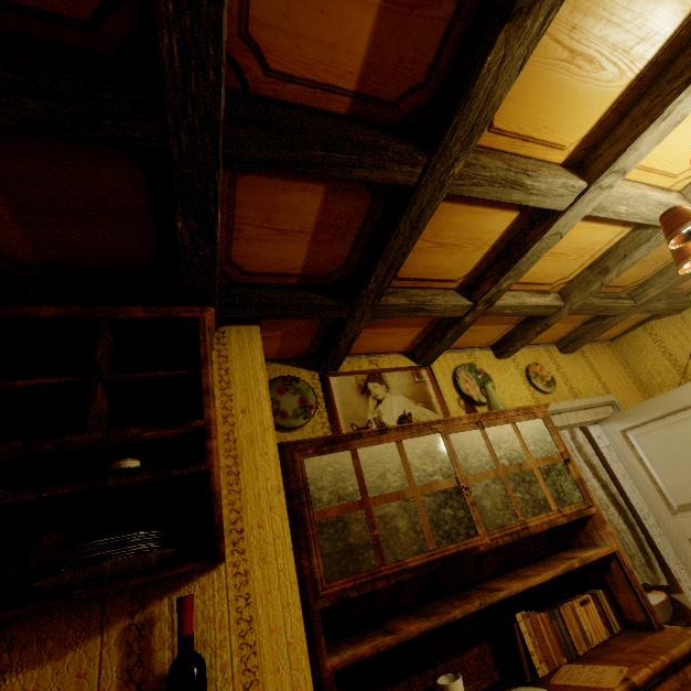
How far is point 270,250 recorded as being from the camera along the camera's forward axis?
160cm

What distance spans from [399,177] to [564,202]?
87cm

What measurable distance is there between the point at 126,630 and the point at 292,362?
162cm

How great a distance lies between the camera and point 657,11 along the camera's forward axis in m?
1.12

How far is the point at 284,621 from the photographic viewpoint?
4.15 ft

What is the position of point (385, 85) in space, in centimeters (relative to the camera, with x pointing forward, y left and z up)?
(112, -13, 82)

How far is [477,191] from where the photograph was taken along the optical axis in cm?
144

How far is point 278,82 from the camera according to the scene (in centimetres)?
104

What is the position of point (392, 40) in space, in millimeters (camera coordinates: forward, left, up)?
(1021, -137, 882)

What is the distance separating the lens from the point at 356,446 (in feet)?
5.86

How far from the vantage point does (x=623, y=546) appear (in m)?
3.79

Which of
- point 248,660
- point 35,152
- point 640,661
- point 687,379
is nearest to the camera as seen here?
point 35,152

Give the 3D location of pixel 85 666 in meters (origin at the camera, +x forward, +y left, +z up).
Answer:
(1.06, 0.78, -0.96)

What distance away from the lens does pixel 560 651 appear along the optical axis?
1765 millimetres

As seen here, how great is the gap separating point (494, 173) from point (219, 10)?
1.05m

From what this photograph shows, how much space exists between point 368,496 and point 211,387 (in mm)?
903

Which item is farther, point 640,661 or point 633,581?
point 633,581

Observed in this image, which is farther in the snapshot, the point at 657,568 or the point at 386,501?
the point at 657,568

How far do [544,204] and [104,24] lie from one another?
1.67 meters

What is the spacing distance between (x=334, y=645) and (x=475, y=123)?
214 centimetres

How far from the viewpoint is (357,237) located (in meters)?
1.66

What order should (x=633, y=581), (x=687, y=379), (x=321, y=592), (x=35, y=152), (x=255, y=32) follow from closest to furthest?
(x=255, y=32) < (x=35, y=152) < (x=321, y=592) < (x=633, y=581) < (x=687, y=379)

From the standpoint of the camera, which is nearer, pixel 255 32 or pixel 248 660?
pixel 255 32
